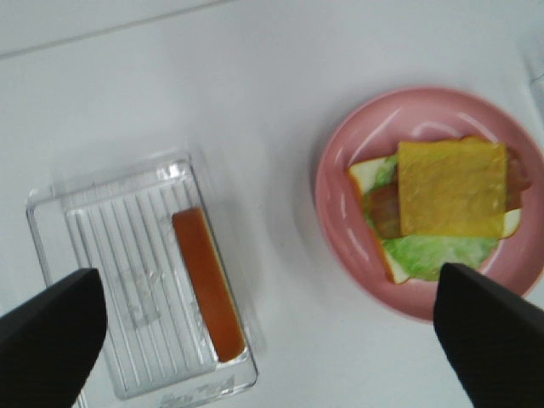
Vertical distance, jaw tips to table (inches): 10.1
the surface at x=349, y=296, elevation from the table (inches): 0.0
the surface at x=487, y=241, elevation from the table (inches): 1.2
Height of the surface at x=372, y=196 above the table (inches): 1.3
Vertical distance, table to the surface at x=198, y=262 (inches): 5.3
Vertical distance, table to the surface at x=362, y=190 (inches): 1.1
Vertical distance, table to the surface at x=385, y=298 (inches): 0.8
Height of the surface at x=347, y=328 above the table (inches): 0.0
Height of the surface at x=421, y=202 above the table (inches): 1.5
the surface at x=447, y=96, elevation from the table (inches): 1.0
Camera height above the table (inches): 15.0
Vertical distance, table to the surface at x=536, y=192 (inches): 0.7
